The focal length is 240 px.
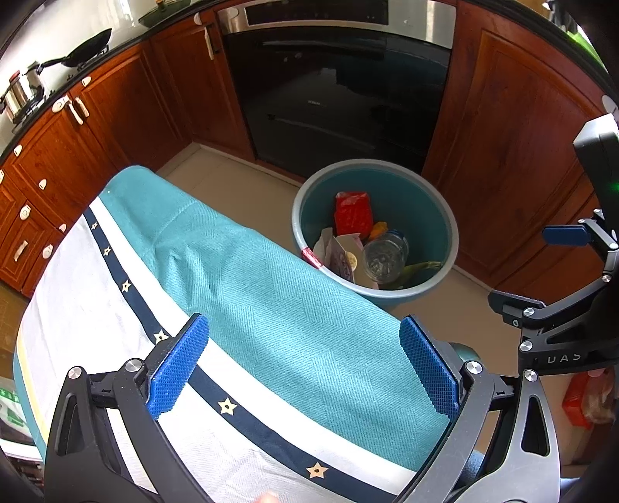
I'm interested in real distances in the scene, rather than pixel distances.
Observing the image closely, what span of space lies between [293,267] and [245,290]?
0.049m

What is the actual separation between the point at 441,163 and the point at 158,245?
0.527m

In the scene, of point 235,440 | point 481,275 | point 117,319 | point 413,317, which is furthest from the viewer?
point 481,275

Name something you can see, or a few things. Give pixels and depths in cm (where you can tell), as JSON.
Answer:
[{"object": "round teal bin", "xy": [437, 211], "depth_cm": 31.9}, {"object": "red wrapper", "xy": [353, 213], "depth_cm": 39.9}, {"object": "black oven", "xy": [337, 89], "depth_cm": 43.9}, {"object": "teal tablecloth", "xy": [271, 302], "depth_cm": 20.3}, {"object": "clear plastic bottle", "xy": [385, 257]}]

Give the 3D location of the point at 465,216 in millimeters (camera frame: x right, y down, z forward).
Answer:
(392, -84, 473)

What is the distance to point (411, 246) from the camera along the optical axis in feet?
1.362

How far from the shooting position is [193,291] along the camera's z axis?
21.1cm

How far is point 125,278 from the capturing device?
9.01 inches

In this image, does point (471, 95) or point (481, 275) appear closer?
point (471, 95)

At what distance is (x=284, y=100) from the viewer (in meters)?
0.560

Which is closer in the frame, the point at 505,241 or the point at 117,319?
the point at 117,319

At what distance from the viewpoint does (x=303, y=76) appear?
45.4 centimetres

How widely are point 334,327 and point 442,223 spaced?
243mm

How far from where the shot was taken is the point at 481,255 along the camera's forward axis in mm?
518

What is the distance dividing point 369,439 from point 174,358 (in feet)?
0.516

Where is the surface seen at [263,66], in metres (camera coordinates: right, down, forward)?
(-0.104, -0.487, 0.486)

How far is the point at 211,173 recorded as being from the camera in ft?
3.354

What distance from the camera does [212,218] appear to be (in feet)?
0.843
